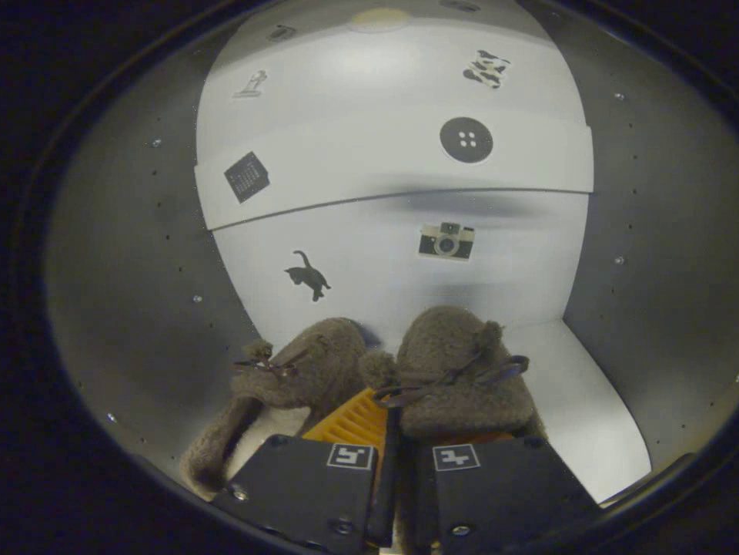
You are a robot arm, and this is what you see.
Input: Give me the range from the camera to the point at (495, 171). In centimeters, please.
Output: 14.9
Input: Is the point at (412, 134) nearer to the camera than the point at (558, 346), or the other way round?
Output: point at (412, 134)
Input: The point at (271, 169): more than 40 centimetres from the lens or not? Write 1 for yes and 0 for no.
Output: 0
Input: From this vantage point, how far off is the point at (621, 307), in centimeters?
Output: 11.8
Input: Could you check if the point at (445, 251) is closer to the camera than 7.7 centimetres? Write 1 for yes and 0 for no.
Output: 0
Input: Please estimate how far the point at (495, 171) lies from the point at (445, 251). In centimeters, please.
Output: 8.1
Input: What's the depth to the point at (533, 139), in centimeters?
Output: 13.0
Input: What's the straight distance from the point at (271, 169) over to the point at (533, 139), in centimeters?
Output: 19.9
